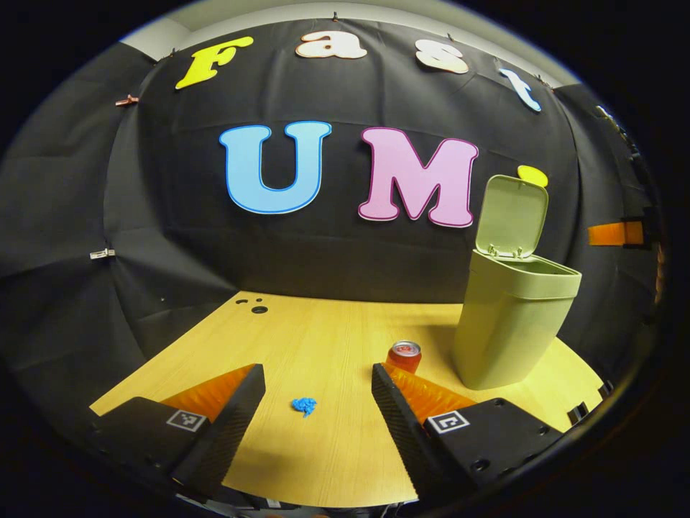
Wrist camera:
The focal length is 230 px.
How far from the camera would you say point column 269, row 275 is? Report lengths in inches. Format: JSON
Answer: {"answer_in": 29.4}
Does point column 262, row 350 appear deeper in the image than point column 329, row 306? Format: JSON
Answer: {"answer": false}
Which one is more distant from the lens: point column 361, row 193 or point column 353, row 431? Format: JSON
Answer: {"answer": "point column 361, row 193"}
